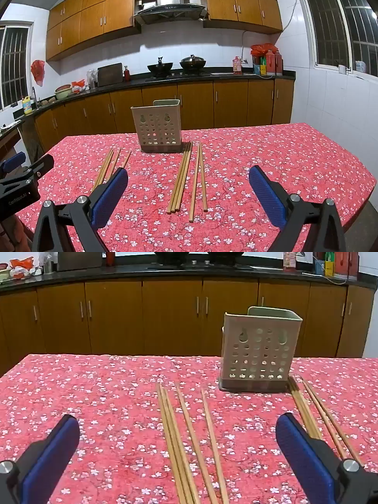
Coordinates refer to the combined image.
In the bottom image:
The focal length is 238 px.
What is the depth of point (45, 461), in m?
0.07
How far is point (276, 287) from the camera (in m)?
1.46
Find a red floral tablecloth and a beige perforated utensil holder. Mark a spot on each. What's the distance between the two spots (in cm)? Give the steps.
Red floral tablecloth: pixel (110, 408), depth ≈ 36.8 cm
Beige perforated utensil holder: pixel (260, 352), depth ≈ 38.4 cm
Gap across the image ≈ 26.4 cm
Depth gap = 38.4 − 36.8 = 1.6 cm
Total distance = √(gap across the image² + depth gap²) = √(26.4² + 1.6²) = 26.4 cm
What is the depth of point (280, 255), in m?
1.90
